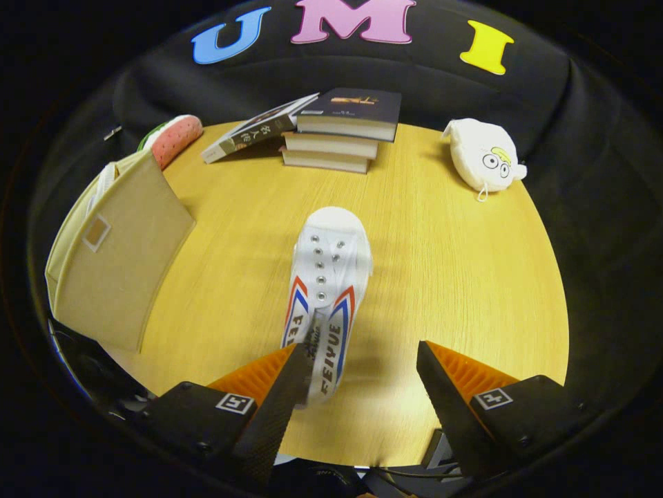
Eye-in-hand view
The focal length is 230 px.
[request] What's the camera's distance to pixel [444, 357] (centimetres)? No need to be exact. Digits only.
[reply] 10
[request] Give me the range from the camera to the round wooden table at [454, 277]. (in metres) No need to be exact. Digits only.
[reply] 0.26
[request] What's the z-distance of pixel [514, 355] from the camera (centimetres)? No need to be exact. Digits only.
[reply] 18
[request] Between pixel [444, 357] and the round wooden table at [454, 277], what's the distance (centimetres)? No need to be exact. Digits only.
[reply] 18
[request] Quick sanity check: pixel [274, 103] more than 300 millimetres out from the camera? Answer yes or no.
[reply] Yes.
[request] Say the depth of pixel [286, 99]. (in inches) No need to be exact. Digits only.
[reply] 25
